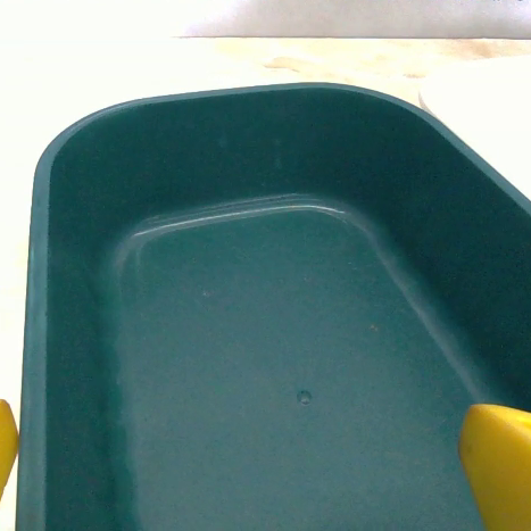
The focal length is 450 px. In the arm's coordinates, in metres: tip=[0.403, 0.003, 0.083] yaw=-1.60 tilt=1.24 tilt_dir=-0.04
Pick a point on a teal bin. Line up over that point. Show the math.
Teal bin: at (283, 280)
Going straight down, the gripper lands at: (226, 518)
Offset right in the image ≈ 0.024 m
Offset up in the image ≈ 0.100 m
Image right, in the arm's axes = (cos(yaw), sin(yaw)) = (cos(-1.60), sin(-1.60)) = (-0.029, -1.000)
Image up, in the arm's axes = (-sin(yaw), cos(yaw)) = (1.000, -0.029)
Move = offset right · image right + offset up · image up = 0.024 · (-0.029, -1.000) + 0.100 · (1.000, -0.029) = (0.099, -0.027) m
Target = tip + move = (0.403, 0.003) + (0.099, -0.027) = (0.502, -0.024) m
Length of the move = √(0.099² + (-0.027)²) = 0.103 m
Already lined up (within 0.02 m)? 0.103 ≥ 0.02, so no
